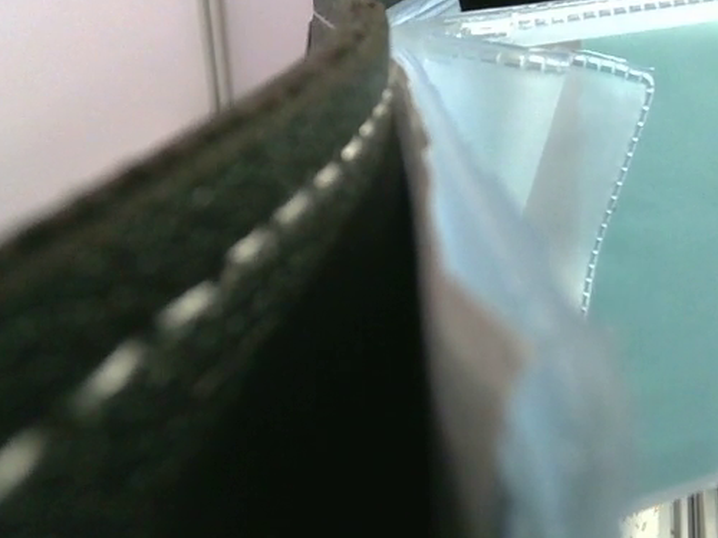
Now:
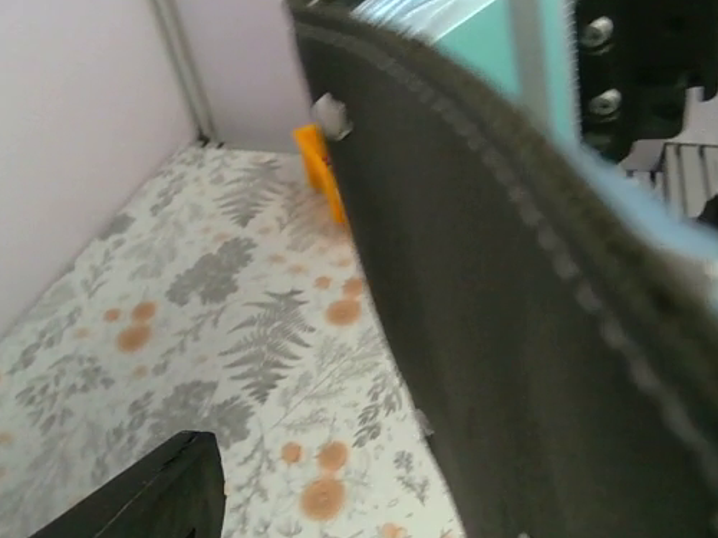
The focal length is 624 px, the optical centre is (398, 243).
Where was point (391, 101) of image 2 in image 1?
moved
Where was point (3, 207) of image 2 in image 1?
[12, 150]
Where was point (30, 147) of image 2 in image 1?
[53, 93]
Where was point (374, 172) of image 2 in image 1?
moved
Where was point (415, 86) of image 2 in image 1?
moved
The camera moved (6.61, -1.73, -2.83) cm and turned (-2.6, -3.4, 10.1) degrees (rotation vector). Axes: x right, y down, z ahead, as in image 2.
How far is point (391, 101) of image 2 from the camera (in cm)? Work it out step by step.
Same point in image 1: it moved, so can't triangulate
Depth by eye ~ 7.2 cm
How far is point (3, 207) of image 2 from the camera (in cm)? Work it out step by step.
Same point in image 1: (12, 150)
Lens distortion: small
Without the rotation = (12, 150) rotated by (2.6, 3.4, -10.1) degrees = (47, 189)
Disparity in x = 47 - 3 = 44 px
Pixels from centre = 47 - 398 = -351 px
Depth = (focal length * move right - pixels from centre * move ahead) / disparity = (624 * 6.61 - (-351) * (-2.83)) / 44 = (4124.64 - 993.33) / 44 = 3131.31 / 44 = 71.2 cm
